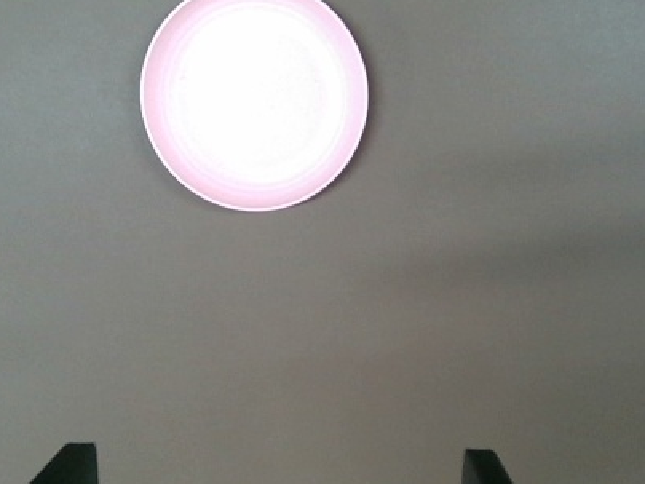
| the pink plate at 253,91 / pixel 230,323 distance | 220 mm |
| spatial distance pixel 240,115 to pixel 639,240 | 391 mm |
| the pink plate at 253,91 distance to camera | 551 mm |
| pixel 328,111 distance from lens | 553 mm |
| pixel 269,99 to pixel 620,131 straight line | 321 mm |
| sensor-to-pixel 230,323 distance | 602 mm |
